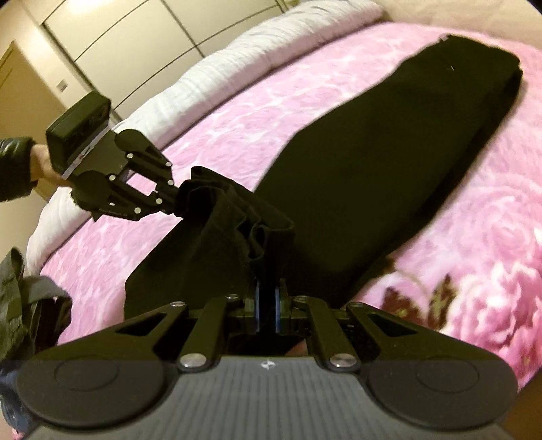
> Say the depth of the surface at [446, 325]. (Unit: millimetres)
approx. 158 mm
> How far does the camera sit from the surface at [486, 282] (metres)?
approx. 0.154 m
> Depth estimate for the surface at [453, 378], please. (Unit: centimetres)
approx. 4.2 cm
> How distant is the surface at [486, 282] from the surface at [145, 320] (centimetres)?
approx. 24.0 cm
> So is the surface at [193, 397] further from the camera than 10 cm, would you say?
no
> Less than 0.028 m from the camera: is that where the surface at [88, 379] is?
no
